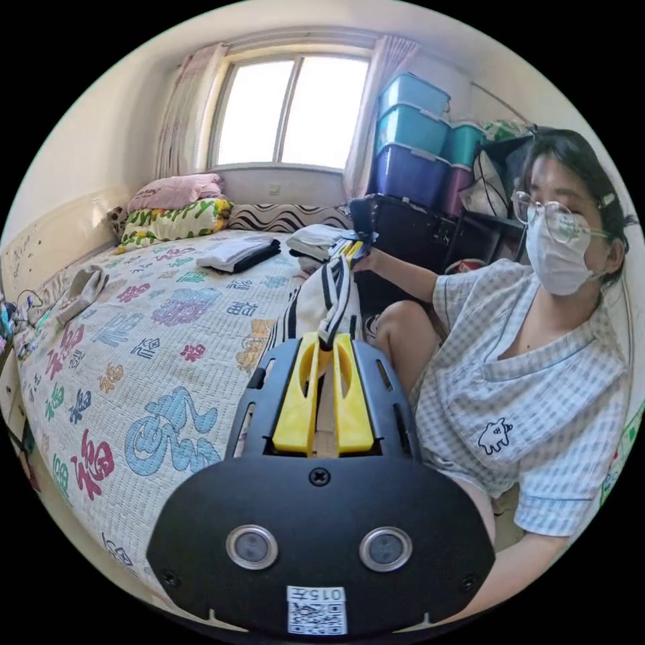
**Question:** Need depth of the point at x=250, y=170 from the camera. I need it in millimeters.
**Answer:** 1266 mm

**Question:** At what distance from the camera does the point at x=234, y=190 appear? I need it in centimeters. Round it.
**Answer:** 134 cm

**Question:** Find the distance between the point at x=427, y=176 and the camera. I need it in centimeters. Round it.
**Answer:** 82 cm

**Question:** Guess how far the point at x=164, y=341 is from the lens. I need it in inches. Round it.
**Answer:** 12 in

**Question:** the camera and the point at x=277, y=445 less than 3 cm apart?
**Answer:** No

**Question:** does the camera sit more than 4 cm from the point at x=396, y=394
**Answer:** Yes

